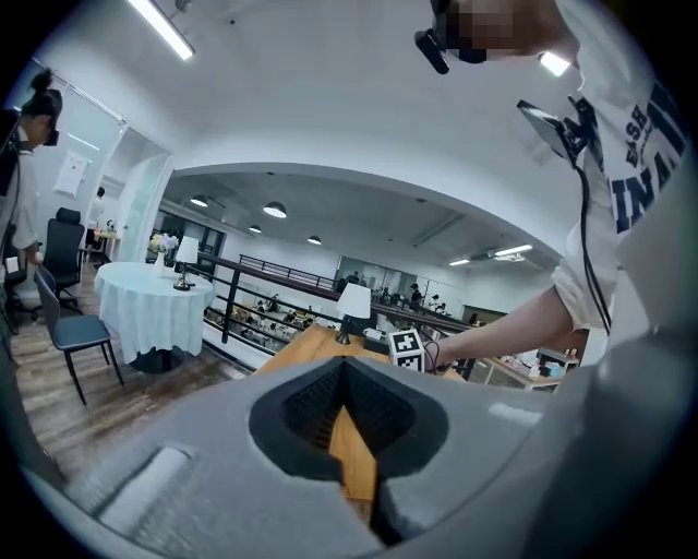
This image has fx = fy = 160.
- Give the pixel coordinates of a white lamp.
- (354,301)
